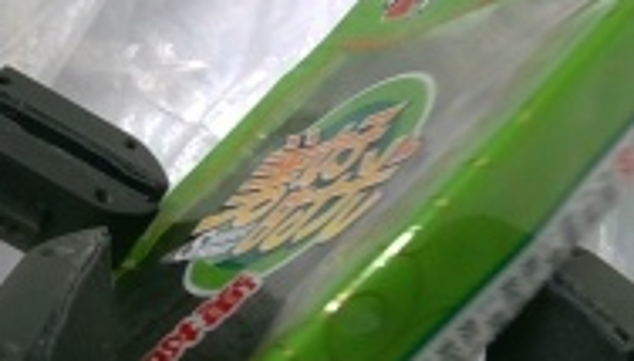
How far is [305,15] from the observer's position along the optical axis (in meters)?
0.198

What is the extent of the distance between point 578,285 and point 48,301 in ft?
0.187

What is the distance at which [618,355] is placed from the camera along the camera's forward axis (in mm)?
72

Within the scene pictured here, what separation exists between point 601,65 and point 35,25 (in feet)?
0.582

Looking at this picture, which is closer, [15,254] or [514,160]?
[514,160]

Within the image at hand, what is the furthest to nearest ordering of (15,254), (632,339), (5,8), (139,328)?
(5,8), (15,254), (139,328), (632,339)

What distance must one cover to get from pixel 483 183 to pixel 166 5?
0.159 metres

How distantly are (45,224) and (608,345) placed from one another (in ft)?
0.333

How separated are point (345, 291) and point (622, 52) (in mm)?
35

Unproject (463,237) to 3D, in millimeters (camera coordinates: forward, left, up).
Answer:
(72, -14, -6)

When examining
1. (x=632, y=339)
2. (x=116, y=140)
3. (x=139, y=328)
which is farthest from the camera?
(x=116, y=140)

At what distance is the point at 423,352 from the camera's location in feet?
0.237

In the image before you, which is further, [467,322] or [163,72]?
[163,72]

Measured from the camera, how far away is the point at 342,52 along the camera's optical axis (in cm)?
14.4

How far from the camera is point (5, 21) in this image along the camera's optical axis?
0.210m

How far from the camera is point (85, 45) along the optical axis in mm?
212

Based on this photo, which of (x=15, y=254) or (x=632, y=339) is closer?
(x=632, y=339)

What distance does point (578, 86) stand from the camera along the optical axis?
7.3cm

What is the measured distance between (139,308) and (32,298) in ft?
0.087

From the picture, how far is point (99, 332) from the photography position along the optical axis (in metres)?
0.081

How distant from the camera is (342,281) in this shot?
7.1 cm

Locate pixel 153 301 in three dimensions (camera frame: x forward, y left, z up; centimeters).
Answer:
(9.8, 2.2, -1.7)

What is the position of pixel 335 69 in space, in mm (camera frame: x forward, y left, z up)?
(139, -3, 20)
